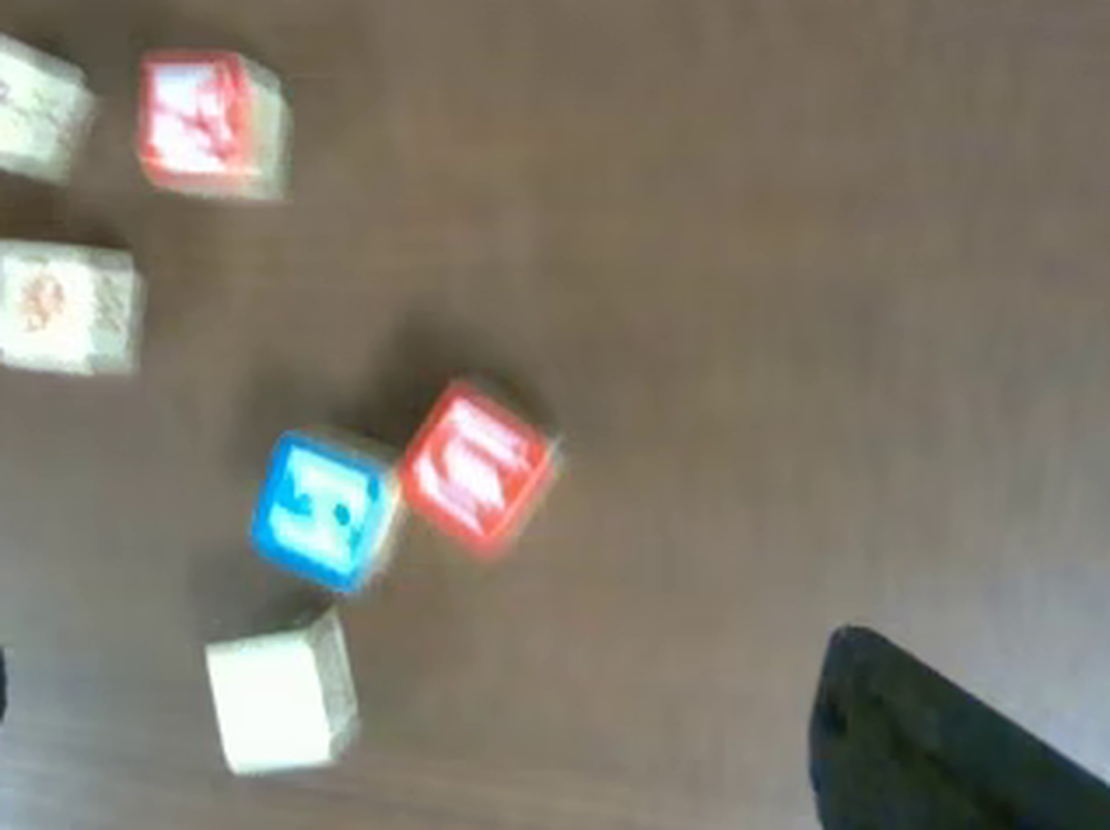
<question>Tell me the width of the red-A cube located at 481,464 in the real world. Tell me briefly.</question>
<answer>To grasp the red-A cube located at 481,464, the gripper must open about 3.3 centimeters.</answer>
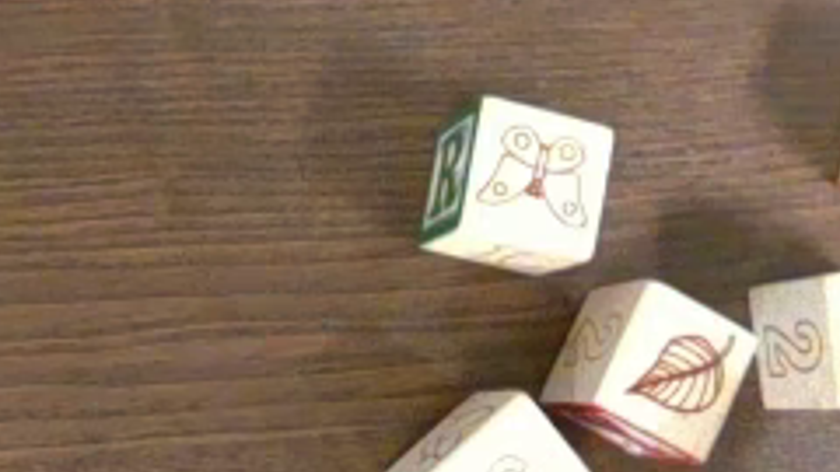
<question>Tell me the width of the pale shell block located at 642,382 in the real world. Tell me briefly.</question>
<answer>To grasp the pale shell block located at 642,382, the gripper must open about 3.8 centimeters.</answer>
